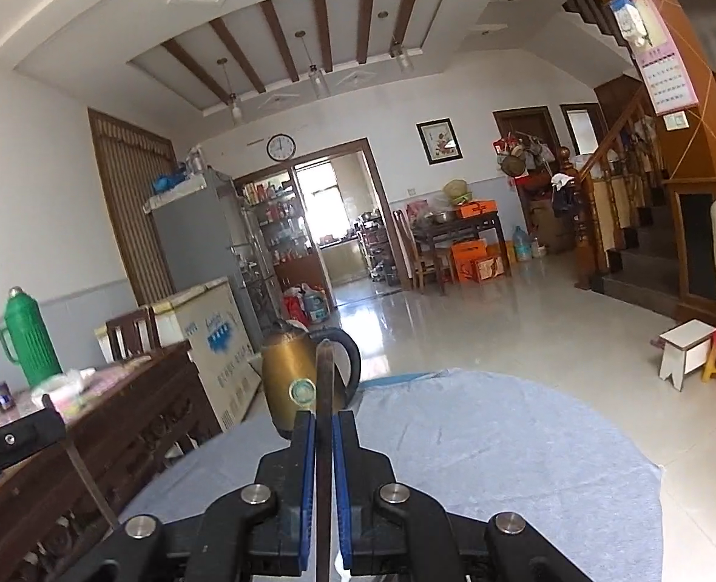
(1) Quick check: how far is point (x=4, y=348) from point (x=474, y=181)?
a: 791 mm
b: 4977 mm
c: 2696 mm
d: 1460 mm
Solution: b
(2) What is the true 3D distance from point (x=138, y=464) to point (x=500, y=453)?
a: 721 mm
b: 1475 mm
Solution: a
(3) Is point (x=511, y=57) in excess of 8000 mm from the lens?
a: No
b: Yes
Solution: a
